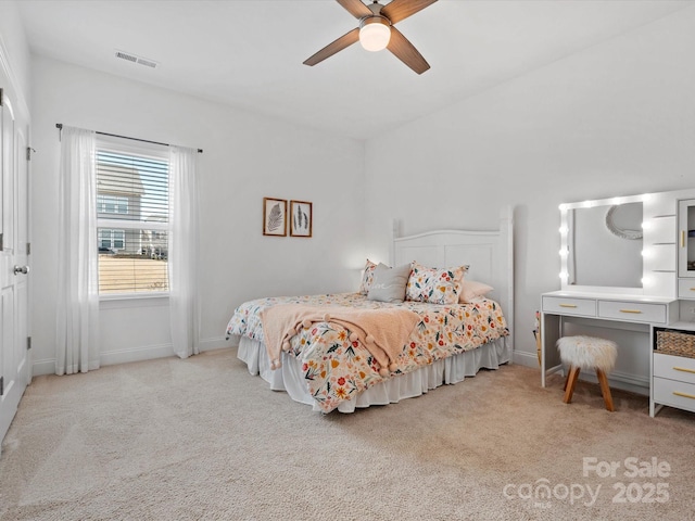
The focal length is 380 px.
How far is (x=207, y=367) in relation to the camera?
11.6 feet

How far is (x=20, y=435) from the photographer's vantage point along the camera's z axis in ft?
7.06

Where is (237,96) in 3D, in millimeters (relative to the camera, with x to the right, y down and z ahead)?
(-1192, -1779, 4055)

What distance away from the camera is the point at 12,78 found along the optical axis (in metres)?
2.41

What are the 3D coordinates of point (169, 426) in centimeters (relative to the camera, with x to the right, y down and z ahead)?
(-109, 102, 231)

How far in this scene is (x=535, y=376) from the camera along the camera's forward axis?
3285 mm

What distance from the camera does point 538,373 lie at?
11.0 ft

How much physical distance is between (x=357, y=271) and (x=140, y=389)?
3179mm

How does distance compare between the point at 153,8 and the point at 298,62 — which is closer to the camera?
the point at 153,8

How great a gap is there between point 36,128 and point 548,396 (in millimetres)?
4761

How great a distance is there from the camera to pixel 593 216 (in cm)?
312

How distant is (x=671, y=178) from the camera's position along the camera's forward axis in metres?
2.76

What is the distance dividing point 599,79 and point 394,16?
1.98 metres

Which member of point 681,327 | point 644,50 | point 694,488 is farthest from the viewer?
point 644,50

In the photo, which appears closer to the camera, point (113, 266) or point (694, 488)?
point (694, 488)

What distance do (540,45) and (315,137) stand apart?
111 inches

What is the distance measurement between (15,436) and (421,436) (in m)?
2.32

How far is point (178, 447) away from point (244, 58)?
3.06m

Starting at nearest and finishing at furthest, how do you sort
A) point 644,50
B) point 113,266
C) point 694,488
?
1. point 694,488
2. point 644,50
3. point 113,266

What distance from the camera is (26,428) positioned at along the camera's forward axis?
2.25 m

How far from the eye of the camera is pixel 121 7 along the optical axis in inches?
103

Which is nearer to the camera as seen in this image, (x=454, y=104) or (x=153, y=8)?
(x=153, y=8)

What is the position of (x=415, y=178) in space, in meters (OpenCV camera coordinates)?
(0.86, -1.04, 4.76)
